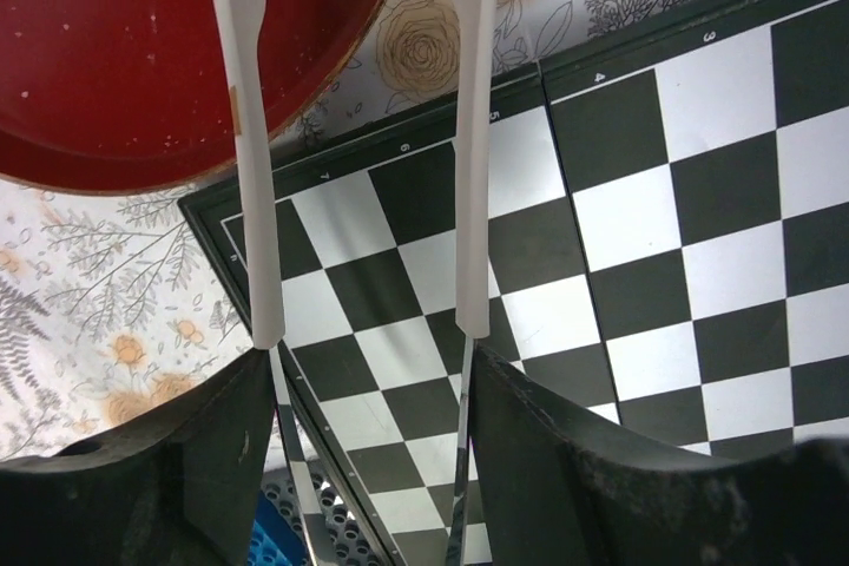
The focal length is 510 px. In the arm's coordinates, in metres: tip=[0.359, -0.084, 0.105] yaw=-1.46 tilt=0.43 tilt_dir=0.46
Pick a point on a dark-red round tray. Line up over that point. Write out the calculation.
Dark-red round tray: pixel (64, 91)
Spot straight below the gripper: (400, 246)
Offset right in the picture: about -0.154 m
Offset up in the picture: about 0.061 m
Picture right, in the arm's axes = (cos(yaw), sin(yaw)) = (cos(-1.46), sin(-1.46)) = (0.111, -0.994)
Picture up, in the arm's axes = (-sin(yaw), cos(yaw)) = (0.994, 0.111)
Move = offset right * picture right + offset up * picture up = -0.154 * (0.111, -0.994) + 0.061 * (0.994, 0.111) = (0.044, 0.160) m
Target = tip + move = (0.359, -0.084) + (0.044, 0.160) = (0.403, 0.076) m
Distance to move = sqrt(0.044^2 + 0.160^2) = 0.166 m
Lined up before moving (within 0.02 m)? 0.166 >= 0.02, so no
